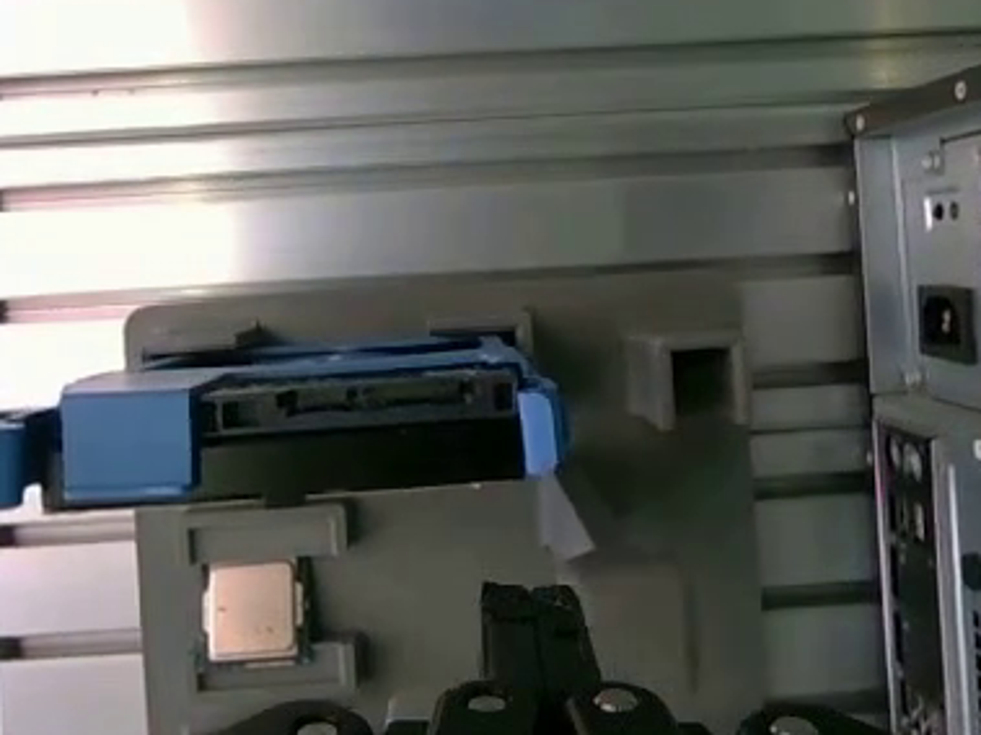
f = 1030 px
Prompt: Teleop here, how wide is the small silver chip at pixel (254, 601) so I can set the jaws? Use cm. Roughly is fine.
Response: approx. 3 cm

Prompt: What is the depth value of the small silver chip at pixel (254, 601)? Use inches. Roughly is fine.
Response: approx. 14 in

